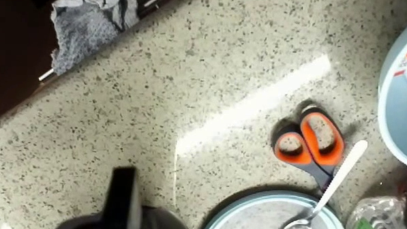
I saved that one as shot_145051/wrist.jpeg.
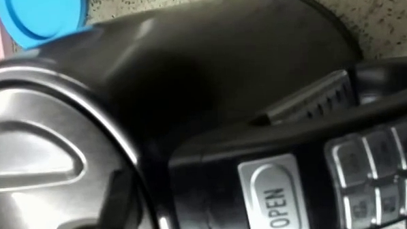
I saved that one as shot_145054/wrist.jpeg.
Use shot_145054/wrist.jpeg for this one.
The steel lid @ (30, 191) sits 7.1 inches from the camera.
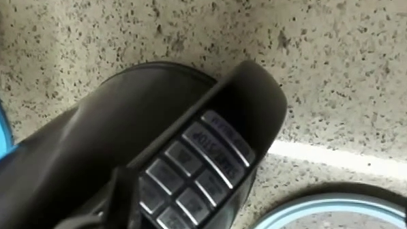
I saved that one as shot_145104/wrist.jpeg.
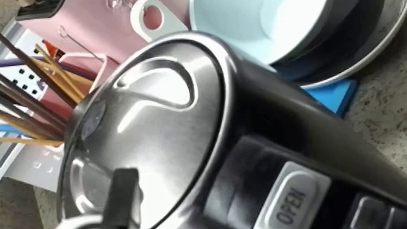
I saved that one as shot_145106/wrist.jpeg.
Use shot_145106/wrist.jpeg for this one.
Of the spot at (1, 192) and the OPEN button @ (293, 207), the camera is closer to the OPEN button @ (293, 207).
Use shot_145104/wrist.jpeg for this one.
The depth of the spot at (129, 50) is 16.0 inches.
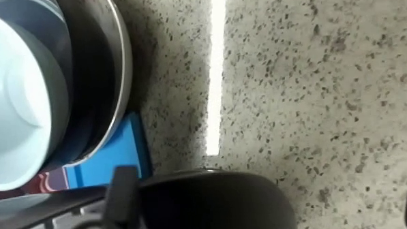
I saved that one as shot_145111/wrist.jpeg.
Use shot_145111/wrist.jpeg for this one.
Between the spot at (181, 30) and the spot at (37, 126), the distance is 6.6 inches.
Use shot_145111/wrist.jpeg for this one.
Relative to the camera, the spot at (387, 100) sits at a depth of 11.9 inches.
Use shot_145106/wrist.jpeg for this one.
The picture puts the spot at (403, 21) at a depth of 18.4 inches.
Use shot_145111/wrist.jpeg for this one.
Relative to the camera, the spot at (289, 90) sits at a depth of 13.6 inches.
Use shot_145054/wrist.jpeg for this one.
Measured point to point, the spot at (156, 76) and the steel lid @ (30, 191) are 2.5 inches apart.
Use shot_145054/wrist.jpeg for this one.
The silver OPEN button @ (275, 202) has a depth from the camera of 5.8 inches.
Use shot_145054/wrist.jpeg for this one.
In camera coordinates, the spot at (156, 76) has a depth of 7.2 inches.
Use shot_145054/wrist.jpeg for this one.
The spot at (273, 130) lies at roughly 6.3 inches from the camera.
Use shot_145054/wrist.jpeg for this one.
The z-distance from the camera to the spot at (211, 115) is 7.2 inches.
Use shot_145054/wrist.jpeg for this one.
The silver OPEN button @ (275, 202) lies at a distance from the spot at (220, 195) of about 0.6 inches.
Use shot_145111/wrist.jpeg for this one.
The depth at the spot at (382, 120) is 11.9 inches.
